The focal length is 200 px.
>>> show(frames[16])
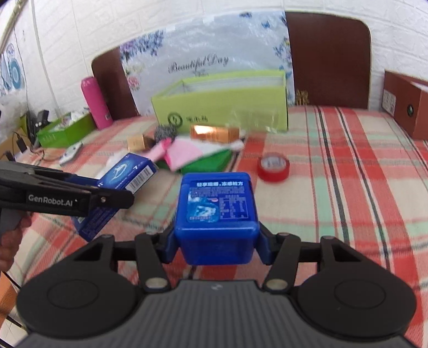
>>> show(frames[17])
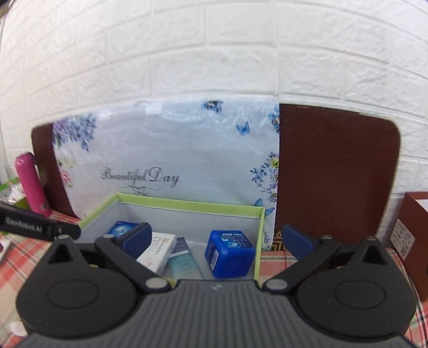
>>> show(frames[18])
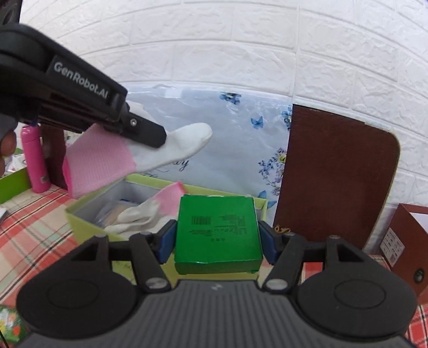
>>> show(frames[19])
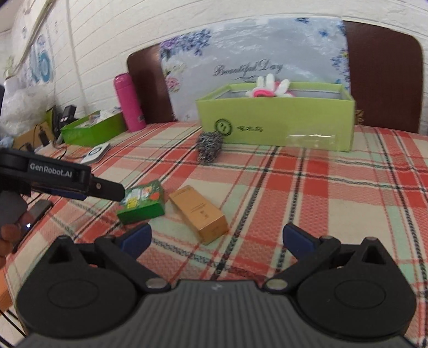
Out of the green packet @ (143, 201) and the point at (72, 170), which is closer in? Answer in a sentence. The point at (72, 170) is the nearer one.
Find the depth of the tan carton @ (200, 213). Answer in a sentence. Its depth is about 20.5 cm.
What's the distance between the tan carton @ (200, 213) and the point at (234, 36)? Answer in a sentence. The distance is about 42.1 cm.
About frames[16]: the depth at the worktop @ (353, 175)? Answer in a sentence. It's roughly 25.0 cm from the lens.
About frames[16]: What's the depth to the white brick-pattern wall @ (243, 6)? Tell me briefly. About 37.5 cm.
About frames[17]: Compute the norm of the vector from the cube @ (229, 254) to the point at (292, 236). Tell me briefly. Close to 16.8 cm.
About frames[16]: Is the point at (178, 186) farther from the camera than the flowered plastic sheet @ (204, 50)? no
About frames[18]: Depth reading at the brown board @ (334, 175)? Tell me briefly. Maybe 28.7 cm.
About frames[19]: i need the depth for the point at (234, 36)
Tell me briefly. Depth: 40.6 cm.
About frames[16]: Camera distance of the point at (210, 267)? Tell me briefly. Somewhere near 19.1 cm.
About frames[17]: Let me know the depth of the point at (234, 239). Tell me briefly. About 28.3 cm.
